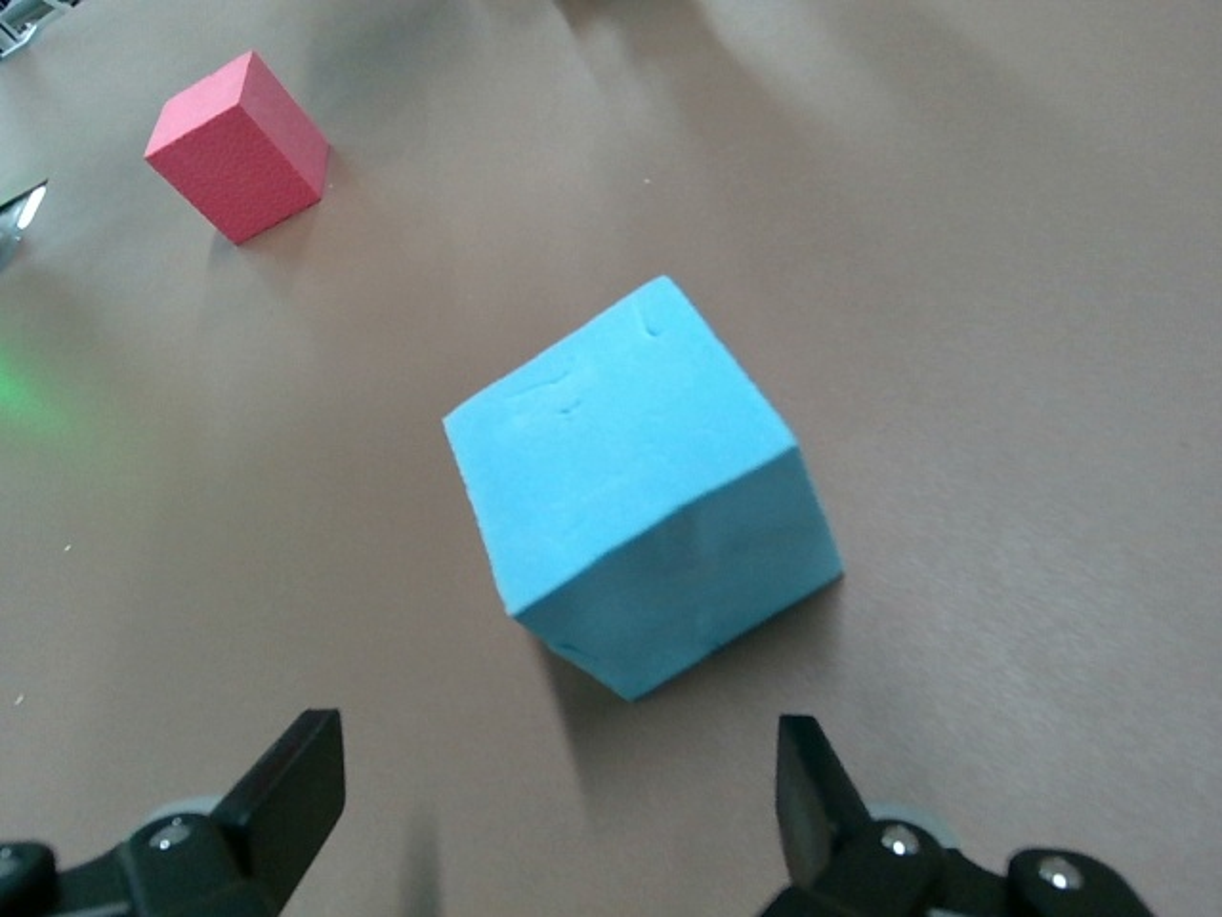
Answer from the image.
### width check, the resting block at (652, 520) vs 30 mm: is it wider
Yes

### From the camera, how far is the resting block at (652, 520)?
136 mm

